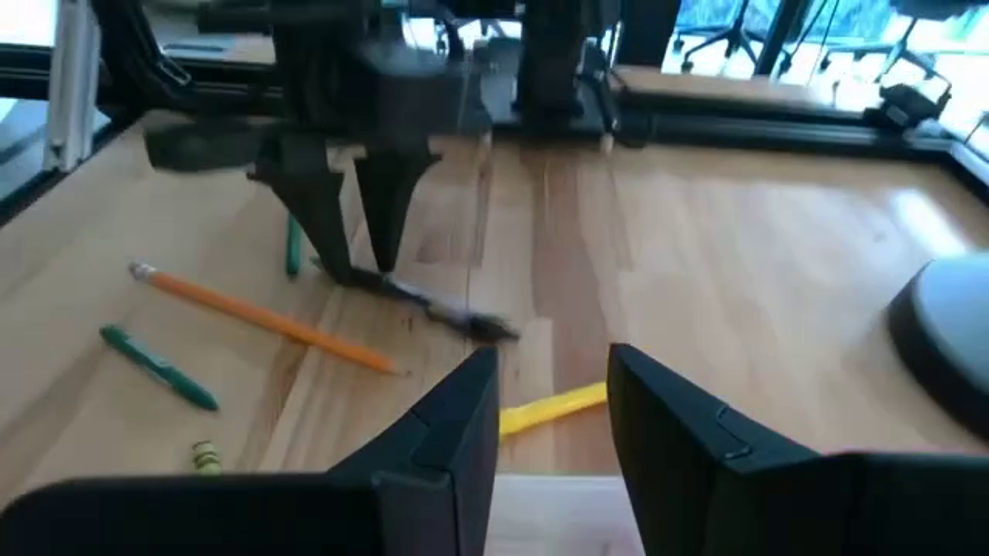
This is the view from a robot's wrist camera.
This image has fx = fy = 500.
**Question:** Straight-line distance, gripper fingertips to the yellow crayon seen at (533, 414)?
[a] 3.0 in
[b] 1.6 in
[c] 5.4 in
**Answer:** c

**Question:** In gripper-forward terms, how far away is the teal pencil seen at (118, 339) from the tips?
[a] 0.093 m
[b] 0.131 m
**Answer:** b

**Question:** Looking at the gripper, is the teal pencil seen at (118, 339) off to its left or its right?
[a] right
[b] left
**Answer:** b

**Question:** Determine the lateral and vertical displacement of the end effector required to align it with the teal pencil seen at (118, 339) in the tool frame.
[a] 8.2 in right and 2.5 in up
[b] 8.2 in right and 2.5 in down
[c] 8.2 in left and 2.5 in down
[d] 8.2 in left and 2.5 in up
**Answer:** c

